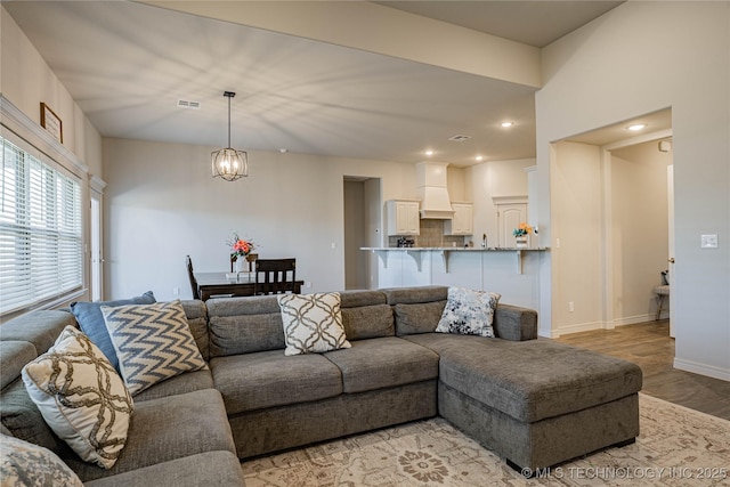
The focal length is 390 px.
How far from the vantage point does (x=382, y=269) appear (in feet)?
23.5

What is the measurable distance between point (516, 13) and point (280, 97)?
8.60 ft

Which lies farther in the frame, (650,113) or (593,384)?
(650,113)

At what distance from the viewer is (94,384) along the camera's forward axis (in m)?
1.38

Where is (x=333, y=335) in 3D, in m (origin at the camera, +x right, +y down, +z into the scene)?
(-0.21, 0.61, 2.60)

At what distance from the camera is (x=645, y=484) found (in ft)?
6.04

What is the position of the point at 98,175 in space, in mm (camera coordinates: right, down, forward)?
(-3951, -1015, 5848)

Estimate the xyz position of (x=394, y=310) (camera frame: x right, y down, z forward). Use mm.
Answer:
(227, 526, 3082)

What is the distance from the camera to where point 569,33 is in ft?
13.9

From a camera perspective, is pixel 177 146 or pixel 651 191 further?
pixel 177 146

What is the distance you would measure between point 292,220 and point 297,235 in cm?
29

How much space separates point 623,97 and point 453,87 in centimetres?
164

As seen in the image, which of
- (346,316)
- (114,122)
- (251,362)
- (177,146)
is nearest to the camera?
(251,362)

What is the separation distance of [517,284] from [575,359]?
2.64m

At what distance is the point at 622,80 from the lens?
3.81 meters

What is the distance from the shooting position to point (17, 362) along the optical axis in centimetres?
143

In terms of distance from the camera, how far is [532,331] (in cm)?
283

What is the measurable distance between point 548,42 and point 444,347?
3.76m

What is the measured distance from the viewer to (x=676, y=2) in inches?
133

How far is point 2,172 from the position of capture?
274 cm

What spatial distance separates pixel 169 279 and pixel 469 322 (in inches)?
210

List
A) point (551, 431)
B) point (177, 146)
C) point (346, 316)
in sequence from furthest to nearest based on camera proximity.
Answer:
point (177, 146), point (346, 316), point (551, 431)

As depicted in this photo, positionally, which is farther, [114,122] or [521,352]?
[114,122]
